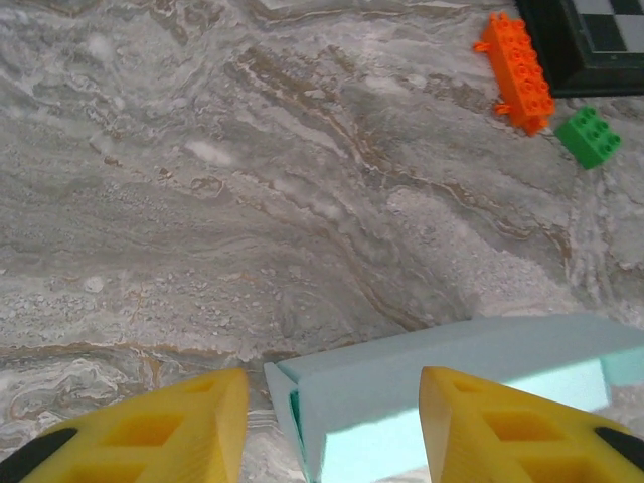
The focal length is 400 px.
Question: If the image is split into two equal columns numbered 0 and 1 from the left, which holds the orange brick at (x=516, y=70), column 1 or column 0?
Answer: Column 1.

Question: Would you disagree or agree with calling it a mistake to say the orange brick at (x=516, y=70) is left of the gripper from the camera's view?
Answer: Agree.

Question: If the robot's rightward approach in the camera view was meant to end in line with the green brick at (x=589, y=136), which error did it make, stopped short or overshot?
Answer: Stopped short.

